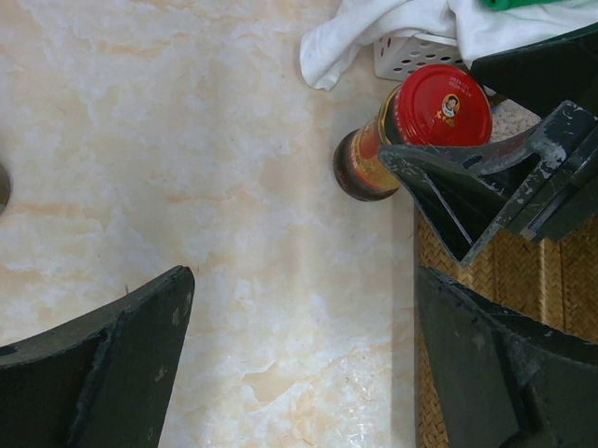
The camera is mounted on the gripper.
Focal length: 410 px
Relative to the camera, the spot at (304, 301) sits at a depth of 34.7 cm.
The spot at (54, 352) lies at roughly 7.2 cm from the camera.
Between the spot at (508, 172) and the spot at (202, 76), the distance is 28.2 cm.
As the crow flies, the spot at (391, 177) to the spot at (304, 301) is 12.8 cm.
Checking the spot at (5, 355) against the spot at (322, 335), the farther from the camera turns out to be the spot at (322, 335).
